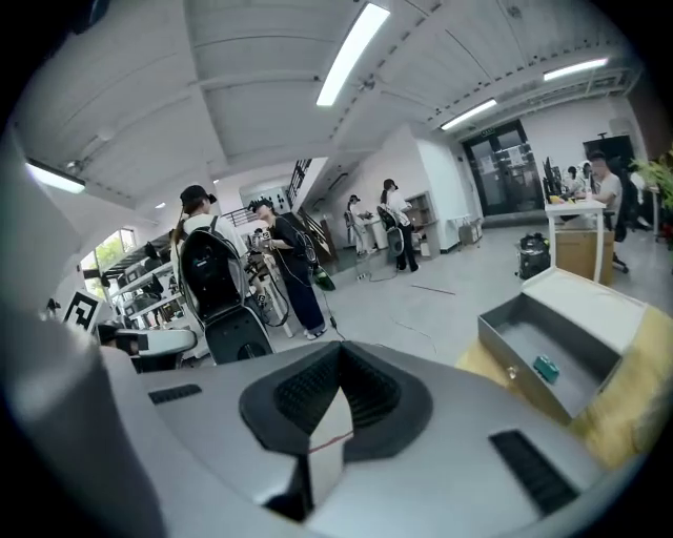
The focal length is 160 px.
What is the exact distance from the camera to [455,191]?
9.648 ft

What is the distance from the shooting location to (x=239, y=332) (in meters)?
0.761

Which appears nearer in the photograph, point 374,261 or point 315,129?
point 315,129

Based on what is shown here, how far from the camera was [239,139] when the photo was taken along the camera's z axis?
5.897 ft

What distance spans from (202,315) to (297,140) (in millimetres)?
3079

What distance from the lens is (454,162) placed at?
9.802 ft

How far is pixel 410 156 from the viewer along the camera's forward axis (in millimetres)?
2651

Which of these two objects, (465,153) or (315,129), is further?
(465,153)

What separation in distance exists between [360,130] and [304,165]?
2907 millimetres

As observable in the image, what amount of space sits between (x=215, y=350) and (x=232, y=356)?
0.351ft

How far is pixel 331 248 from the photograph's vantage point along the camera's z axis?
192.43 inches

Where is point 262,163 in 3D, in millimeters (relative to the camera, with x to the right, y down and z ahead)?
(-1376, -1779, 2320)

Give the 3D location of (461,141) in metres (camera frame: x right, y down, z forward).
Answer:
(3.211, -3.336, 2.984)

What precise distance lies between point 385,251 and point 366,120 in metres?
2.687

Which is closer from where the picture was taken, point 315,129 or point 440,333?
point 440,333

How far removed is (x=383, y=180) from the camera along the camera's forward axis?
349.0 cm

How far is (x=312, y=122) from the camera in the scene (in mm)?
2044
